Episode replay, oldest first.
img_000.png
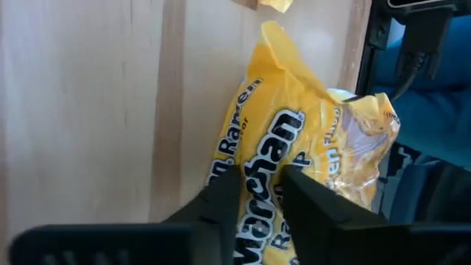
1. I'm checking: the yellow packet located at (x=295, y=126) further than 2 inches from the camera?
yes
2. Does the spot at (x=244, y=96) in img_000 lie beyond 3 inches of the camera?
yes
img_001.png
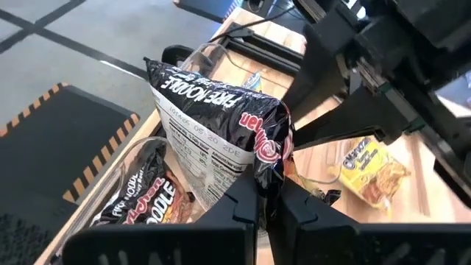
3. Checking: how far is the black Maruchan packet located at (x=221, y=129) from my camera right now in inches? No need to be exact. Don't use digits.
four inches
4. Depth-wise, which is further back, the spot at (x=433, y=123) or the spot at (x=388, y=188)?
the spot at (x=388, y=188)
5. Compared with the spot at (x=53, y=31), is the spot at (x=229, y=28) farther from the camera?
no
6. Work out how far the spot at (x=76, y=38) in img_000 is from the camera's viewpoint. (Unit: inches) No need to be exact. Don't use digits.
three inches
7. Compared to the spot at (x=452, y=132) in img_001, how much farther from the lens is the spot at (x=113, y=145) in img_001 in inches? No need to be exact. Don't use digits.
forty inches
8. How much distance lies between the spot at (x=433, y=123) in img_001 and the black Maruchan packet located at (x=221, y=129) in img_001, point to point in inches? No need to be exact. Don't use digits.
four inches
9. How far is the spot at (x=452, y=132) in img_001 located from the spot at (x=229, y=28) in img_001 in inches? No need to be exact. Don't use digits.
twenty inches
